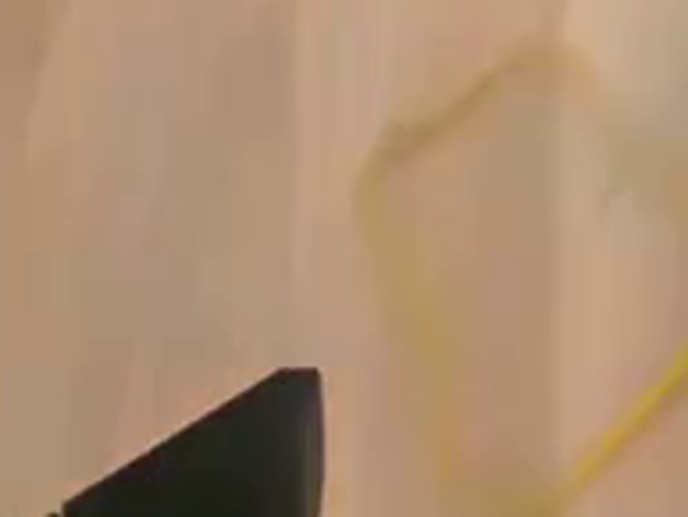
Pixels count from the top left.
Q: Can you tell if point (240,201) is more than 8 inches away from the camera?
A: Yes
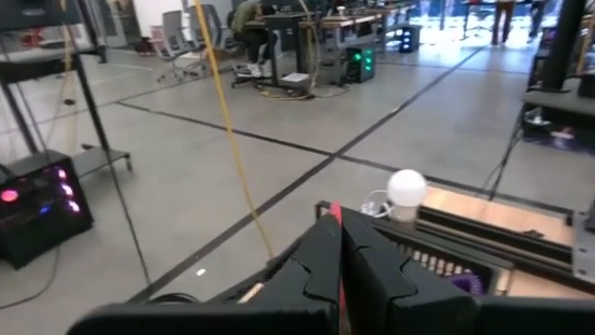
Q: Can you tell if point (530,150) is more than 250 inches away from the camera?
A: No
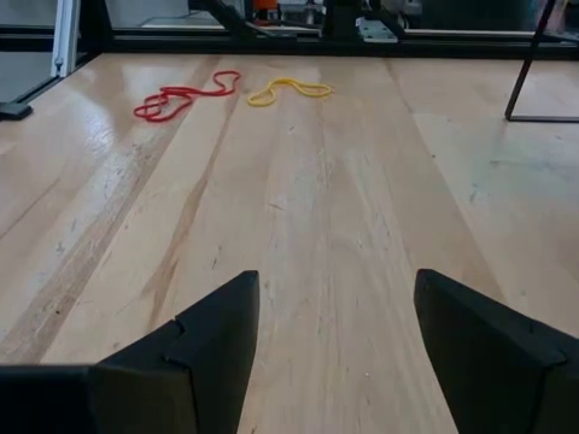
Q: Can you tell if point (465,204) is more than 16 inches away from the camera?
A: No
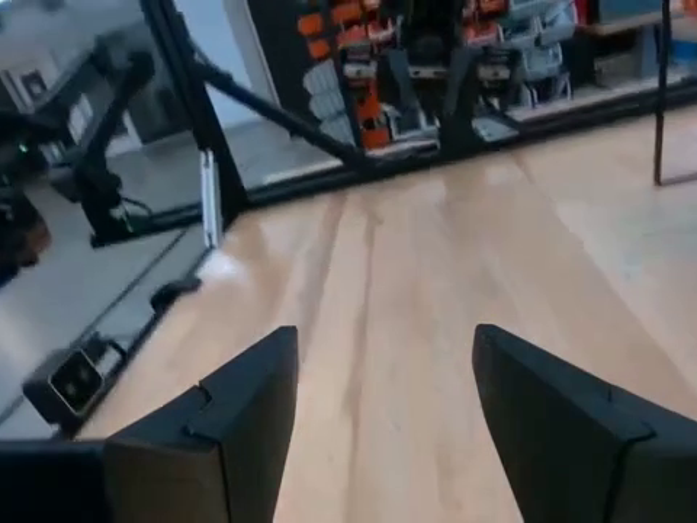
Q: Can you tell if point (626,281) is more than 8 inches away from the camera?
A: Yes
